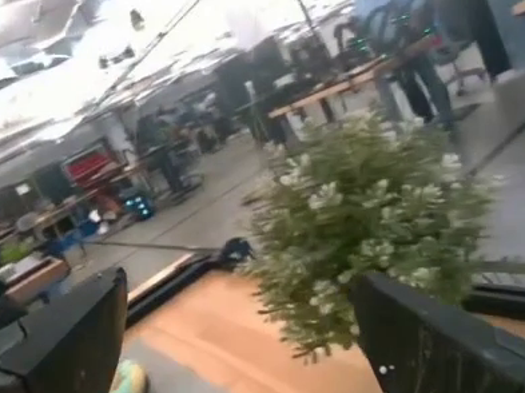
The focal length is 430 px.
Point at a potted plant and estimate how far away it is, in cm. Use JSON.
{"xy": [372, 205], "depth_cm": 25.5}
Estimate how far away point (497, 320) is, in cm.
36.4
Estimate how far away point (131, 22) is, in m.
3.838
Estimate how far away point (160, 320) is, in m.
0.731
